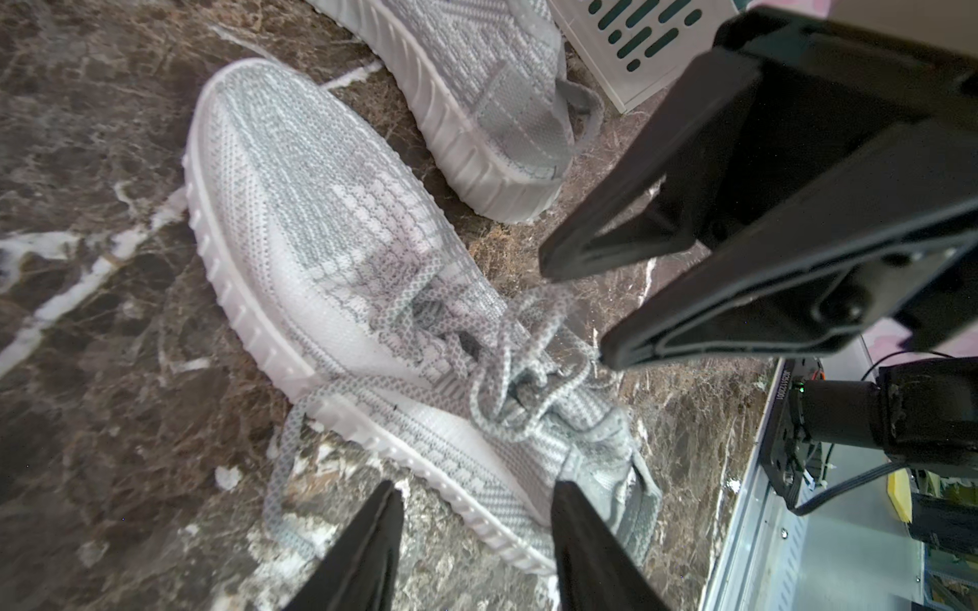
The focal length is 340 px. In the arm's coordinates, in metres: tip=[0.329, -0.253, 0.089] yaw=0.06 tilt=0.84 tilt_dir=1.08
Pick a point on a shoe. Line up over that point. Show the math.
Shoe: pixel (368, 314)
Spot straight below the gripper: (418, 466)
Offset right in the picture ≈ -0.023 m
Offset up in the picture ≈ 0.053 m
Picture right, in the arm's axes = (cos(yaw), sin(yaw)) = (cos(0.06), sin(0.06)) = (0.998, 0.060)
Picture up, in the arm's axes = (-sin(yaw), cos(yaw)) = (-0.060, 0.998)
Move = offset right × picture right + offset up × picture up = -0.023 × (0.998, 0.060) + 0.053 × (-0.060, 0.998) = (-0.026, 0.052) m
Goal = tip + move = (0.329, -0.253) + (-0.026, 0.052) = (0.303, -0.201) m
Distance to move = √((-0.026)² + 0.052²) = 0.058 m
Lined up before moving (within 0.02 m)? 0.058 ≥ 0.02, so no
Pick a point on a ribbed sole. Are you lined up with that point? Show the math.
Ribbed sole: pixel (500, 194)
Spot straight below the gripper: (418, 466)
Offset right in the picture ≈ 0.038 m
Offset up in the picture ≈ 0.118 m
Picture right, in the arm's axes = (cos(yaw), sin(yaw)) = (cos(0.06), sin(0.06)) = (0.998, 0.060)
Picture up, in the arm's axes = (-sin(yaw), cos(yaw)) = (-0.060, 0.998)
Move = offset right × picture right + offset up × picture up = 0.038 × (0.998, 0.060) + 0.118 × (-0.060, 0.998) = (0.031, 0.120) m
Goal = tip + move = (0.329, -0.253) + (0.031, 0.120) = (0.360, -0.133) m
Distance to move = √(0.031² + 0.120²) = 0.124 m
Lined up (within 0.02 m)? 0.124 ≥ 0.02, so no
